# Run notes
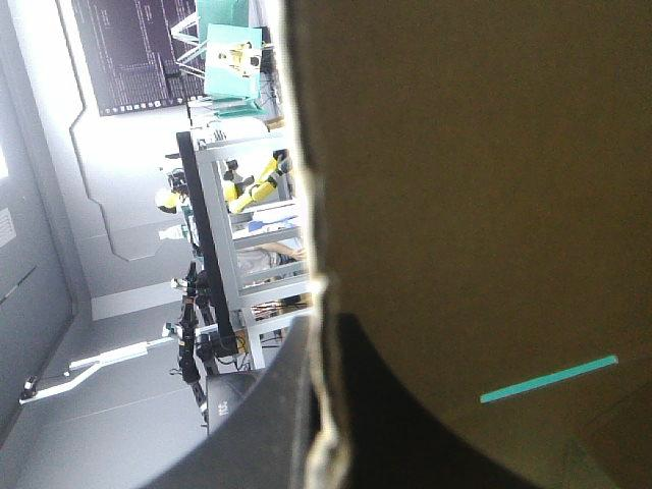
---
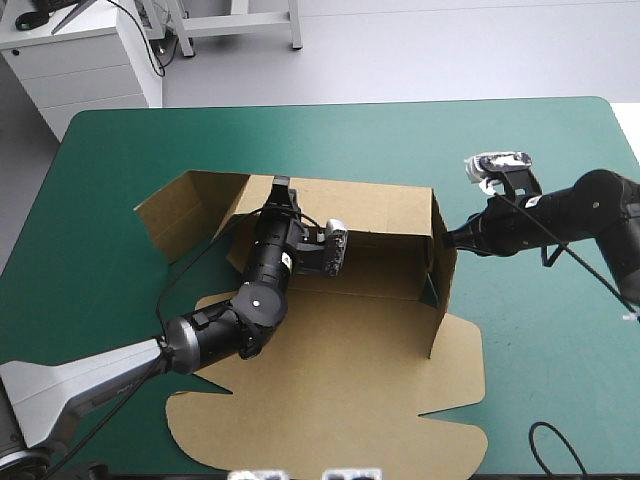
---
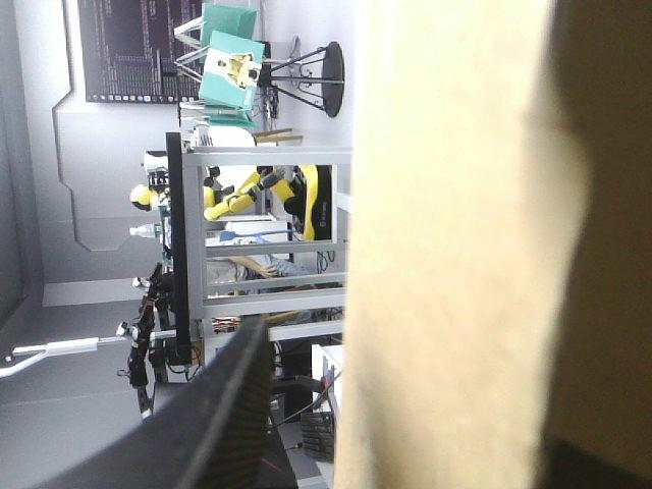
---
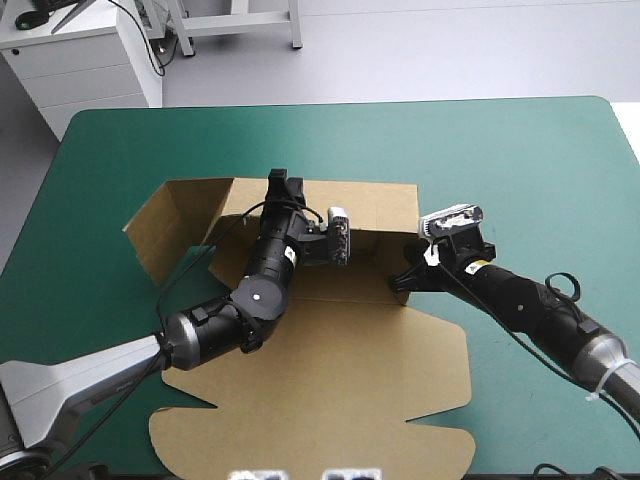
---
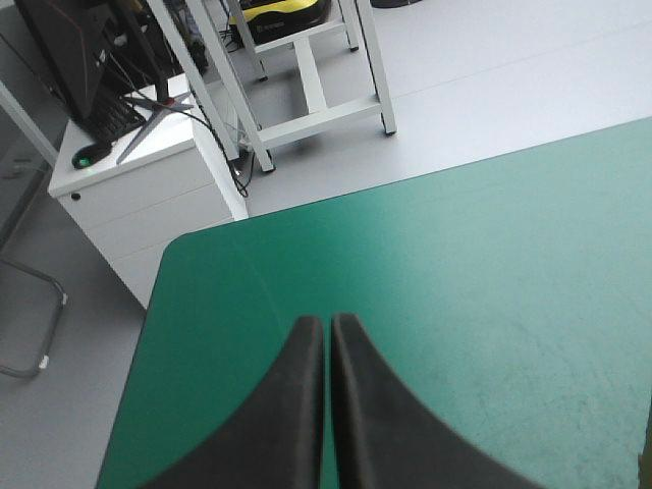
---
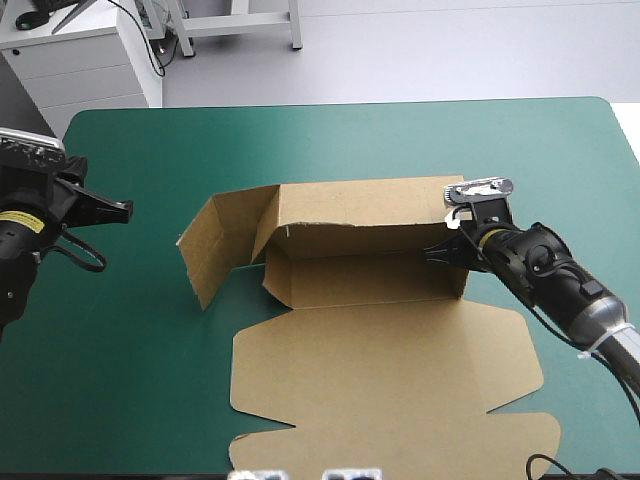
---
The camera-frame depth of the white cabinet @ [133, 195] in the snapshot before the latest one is 1.5 metres.
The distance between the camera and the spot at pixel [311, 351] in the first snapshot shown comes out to 0.1 metres.
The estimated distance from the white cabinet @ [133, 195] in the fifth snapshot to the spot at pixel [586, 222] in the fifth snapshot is 1.3 metres.
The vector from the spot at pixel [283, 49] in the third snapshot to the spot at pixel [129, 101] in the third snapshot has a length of 1.9 metres.
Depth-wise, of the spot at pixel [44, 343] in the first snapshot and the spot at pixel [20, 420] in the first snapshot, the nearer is the spot at pixel [20, 420] in the first snapshot.
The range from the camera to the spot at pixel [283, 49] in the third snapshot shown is 4.8 metres.
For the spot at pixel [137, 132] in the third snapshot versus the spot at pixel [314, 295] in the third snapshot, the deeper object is the spot at pixel [137, 132] in the third snapshot.
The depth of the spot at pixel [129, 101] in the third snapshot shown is 5.5 metres.
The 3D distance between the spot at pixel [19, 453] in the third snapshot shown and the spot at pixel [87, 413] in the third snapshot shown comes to 0.6 metres.
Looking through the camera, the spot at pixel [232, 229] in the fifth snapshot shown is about 0.7 metres away.
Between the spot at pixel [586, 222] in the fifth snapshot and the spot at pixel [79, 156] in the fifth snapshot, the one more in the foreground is the spot at pixel [586, 222] in the fifth snapshot.
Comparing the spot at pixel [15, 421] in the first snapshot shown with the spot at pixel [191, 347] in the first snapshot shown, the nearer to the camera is the spot at pixel [191, 347] in the first snapshot shown.
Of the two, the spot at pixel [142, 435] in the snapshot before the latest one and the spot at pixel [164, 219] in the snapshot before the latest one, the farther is the spot at pixel [164, 219] in the snapshot before the latest one.
